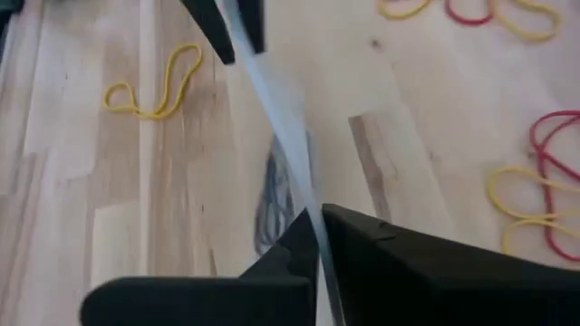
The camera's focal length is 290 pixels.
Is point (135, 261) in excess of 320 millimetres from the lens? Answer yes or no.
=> No.
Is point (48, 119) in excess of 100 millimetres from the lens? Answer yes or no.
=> Yes.
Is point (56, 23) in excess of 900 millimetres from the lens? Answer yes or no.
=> No.
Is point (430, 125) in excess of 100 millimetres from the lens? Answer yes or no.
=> Yes.
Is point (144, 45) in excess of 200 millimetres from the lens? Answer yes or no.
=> Yes.
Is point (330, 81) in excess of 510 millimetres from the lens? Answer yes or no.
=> No.
